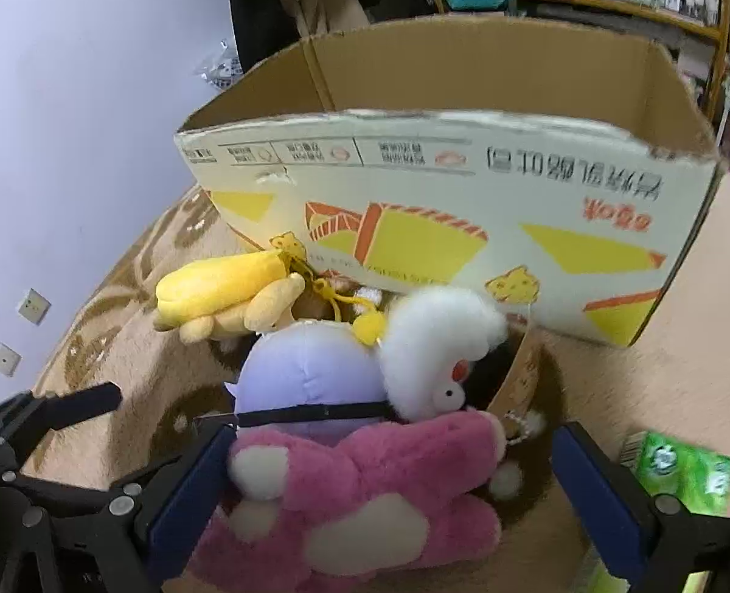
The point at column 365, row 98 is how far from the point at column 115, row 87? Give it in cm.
Approx. 96.7 centimetres
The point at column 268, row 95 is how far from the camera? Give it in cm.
Approx. 22.8 centimetres
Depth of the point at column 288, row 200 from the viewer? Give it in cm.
Approx. 17.6 centimetres
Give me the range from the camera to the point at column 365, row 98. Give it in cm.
Approx. 26.5 centimetres
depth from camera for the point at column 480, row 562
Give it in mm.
Approx. 124 millimetres
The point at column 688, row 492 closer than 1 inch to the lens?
No
